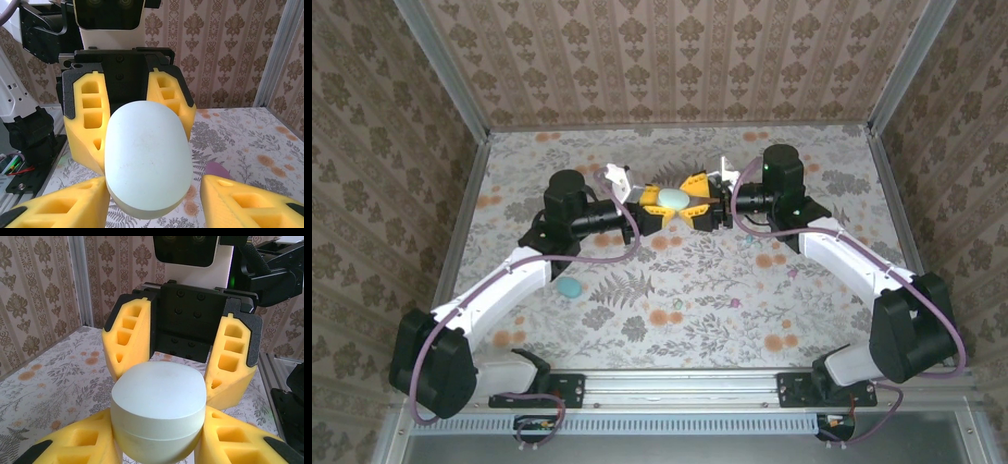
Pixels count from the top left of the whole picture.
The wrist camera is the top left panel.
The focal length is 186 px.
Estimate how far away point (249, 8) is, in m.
0.612
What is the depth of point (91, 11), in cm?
13.8
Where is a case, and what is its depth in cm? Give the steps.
Location: (147, 157)
Edge pixels: (104, 159), (191, 159)
Size in the image = 191 - 104 = 87 px
Physical size ~ 3.9 cm
Distance from the camera = focal length * physical size / size in the image = 186 * 3.9 / 87 = 8.3 cm
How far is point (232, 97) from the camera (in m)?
0.785
